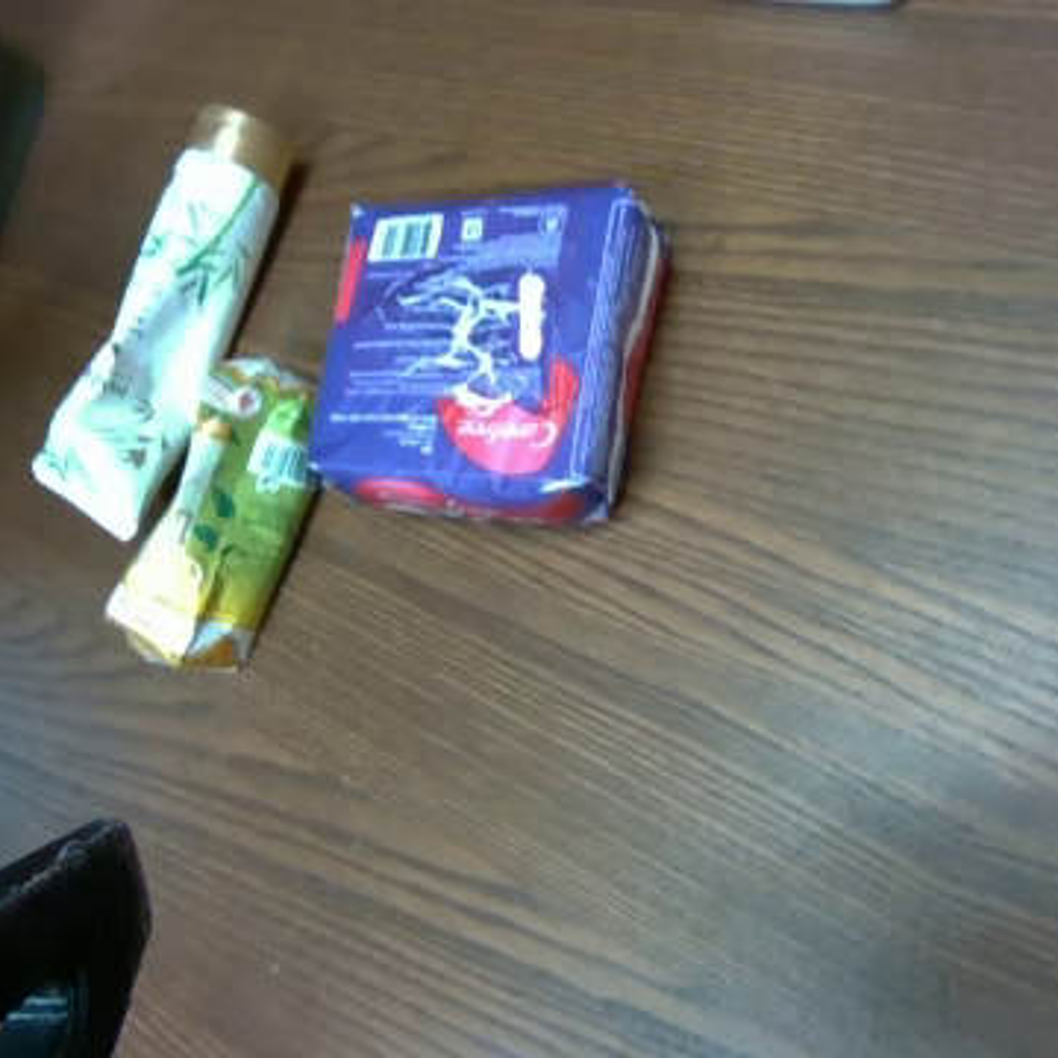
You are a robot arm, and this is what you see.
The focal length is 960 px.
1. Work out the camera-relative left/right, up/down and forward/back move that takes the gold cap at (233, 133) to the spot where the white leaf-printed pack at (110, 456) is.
51 mm to the left, then 154 mm down, then 15 mm back
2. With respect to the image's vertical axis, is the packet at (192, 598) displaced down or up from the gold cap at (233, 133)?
down
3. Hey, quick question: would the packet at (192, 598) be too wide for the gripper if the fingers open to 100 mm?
no
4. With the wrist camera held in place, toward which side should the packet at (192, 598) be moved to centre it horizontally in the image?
right
